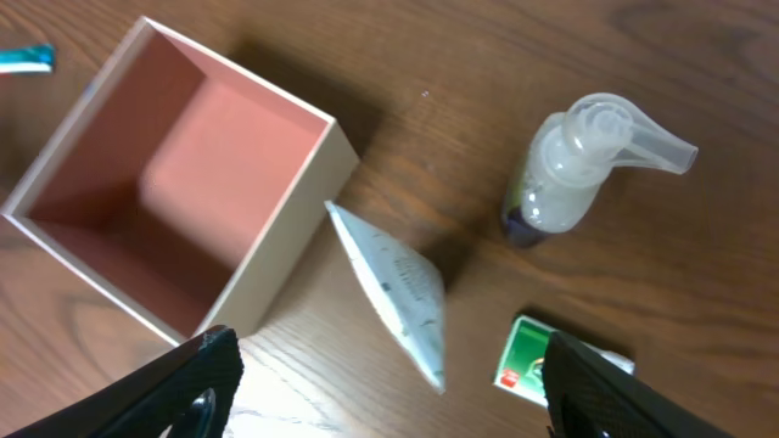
> Find the depth of the bottle at (599, 138). Answer in millimeters. A rough figure will do. Answer in JSON.
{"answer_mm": 180}
> In order to align with the bottle at (599, 138), should the arm translate left or right? Answer in JSON.
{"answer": "right"}
> Please report the up or down distance, in the wrist camera image, between the gripper's pointing line and the bottle at (599, 138). Answer in millimeters. A rough figure will do. Answer in JSON. Count down as positive.
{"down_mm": -29}
